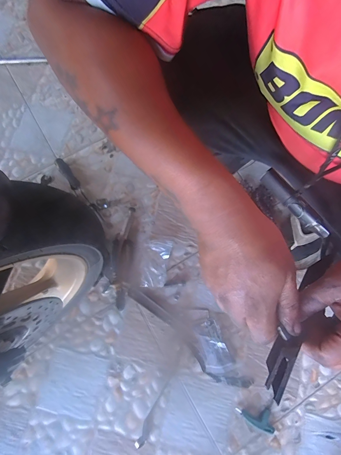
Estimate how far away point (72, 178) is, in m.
0.692
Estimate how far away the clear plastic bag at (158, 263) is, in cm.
64.6
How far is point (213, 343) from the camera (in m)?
0.571
